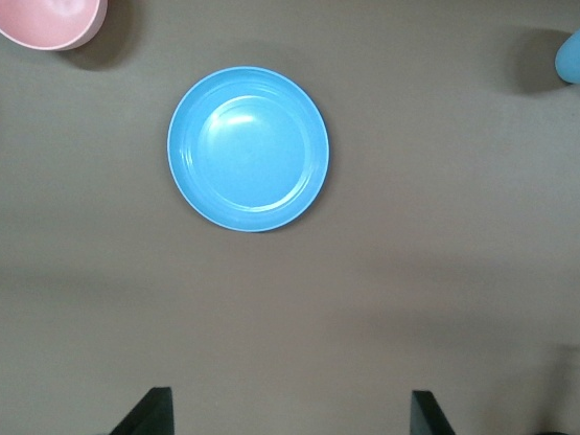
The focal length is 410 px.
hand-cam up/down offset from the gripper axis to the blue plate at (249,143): 16 cm up
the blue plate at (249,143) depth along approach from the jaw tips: 37 cm
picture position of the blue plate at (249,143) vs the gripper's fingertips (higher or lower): higher
